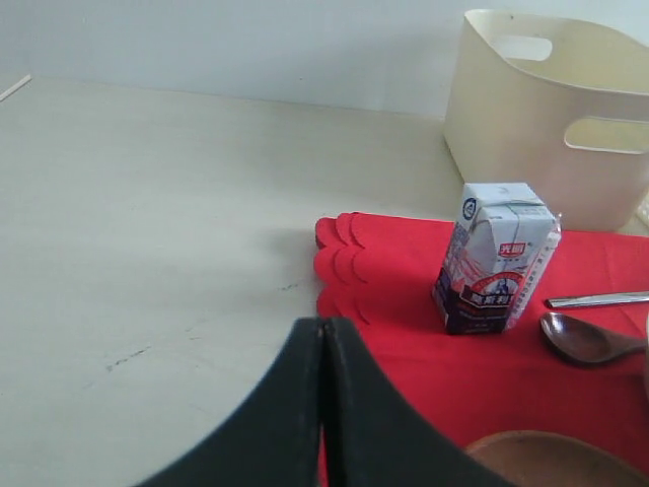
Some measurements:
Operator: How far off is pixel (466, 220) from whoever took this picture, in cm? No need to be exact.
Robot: I'd estimate 32 centimeters.
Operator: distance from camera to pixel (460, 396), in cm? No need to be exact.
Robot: Pixel (460, 396) sits about 31 centimeters away.
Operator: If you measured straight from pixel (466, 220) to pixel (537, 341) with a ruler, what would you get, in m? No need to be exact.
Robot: My estimate is 0.11 meters.
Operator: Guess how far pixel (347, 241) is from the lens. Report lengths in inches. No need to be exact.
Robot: Roughly 17 inches.
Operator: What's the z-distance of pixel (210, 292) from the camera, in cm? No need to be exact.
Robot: 38 centimeters or so.
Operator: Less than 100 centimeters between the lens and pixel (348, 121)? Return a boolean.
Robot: True
